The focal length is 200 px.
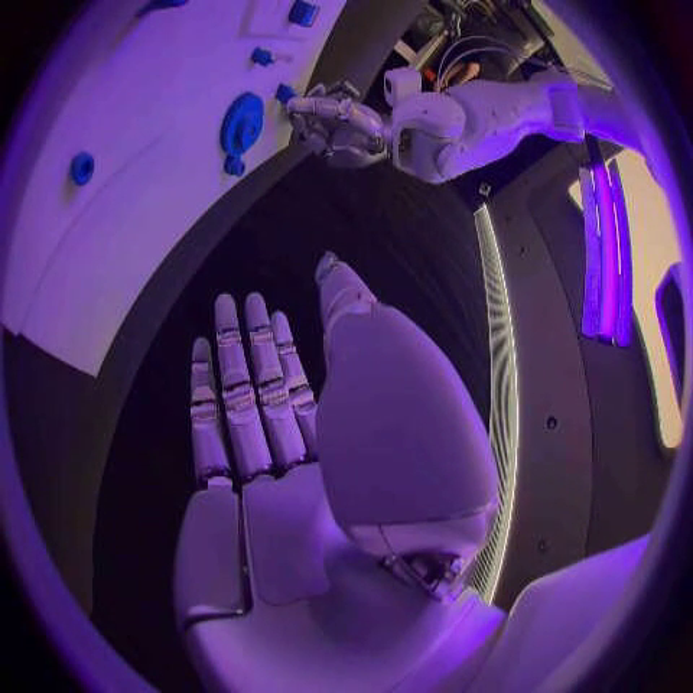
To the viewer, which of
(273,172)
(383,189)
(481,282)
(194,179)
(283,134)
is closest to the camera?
(194,179)

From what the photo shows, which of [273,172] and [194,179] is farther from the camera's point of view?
[273,172]

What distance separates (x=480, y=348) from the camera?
1.177m

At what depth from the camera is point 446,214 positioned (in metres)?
1.530

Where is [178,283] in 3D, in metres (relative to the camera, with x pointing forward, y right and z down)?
(0.218, -0.234, -0.072)

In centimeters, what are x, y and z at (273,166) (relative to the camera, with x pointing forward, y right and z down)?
(31.0, -13.2, -28.4)

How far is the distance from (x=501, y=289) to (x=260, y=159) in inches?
75.34

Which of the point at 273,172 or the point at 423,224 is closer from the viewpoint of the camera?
the point at 273,172

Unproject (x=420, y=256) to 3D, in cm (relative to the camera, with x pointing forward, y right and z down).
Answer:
(109.3, 49.5, -44.3)

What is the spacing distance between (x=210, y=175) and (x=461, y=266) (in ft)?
5.528

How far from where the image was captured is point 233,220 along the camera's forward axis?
289 mm

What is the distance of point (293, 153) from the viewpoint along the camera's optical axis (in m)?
0.350

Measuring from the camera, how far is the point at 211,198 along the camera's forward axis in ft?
0.601

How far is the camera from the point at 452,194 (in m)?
1.852

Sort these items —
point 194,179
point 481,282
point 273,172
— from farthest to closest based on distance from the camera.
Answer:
1. point 481,282
2. point 273,172
3. point 194,179

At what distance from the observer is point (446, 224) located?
4.752ft

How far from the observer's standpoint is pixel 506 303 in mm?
1260

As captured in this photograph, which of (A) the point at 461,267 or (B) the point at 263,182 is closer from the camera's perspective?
(B) the point at 263,182

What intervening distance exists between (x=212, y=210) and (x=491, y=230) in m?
2.580

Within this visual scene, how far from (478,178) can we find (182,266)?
120.82 inches

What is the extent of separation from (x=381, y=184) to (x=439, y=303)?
0.754 meters

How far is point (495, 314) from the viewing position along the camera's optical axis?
1.309 m

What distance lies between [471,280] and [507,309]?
0.366m
